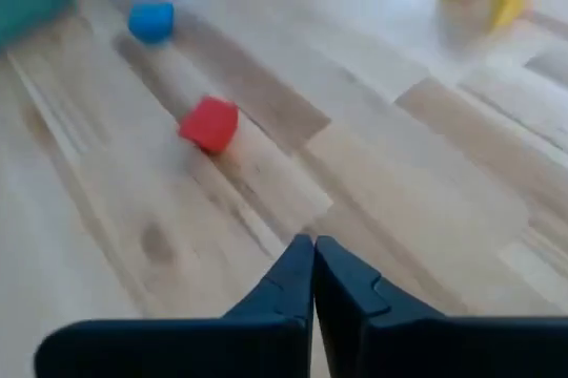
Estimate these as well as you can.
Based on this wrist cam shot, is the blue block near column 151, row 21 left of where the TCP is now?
Yes

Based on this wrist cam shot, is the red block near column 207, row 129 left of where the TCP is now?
Yes

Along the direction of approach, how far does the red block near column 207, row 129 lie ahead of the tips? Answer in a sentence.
The fingertips would draw even with the red block near column 207, row 129 after a forward move of 14.9 centimeters.

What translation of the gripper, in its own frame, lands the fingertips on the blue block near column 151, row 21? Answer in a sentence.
In the tool frame, the offset from the fingertips to the blue block near column 151, row 21 is 13.2 centimeters left, 9.1 centimeters up and 25.2 centimeters forward.

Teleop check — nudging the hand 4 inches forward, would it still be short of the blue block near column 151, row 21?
Yes

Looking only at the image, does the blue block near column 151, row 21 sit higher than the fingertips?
Yes.

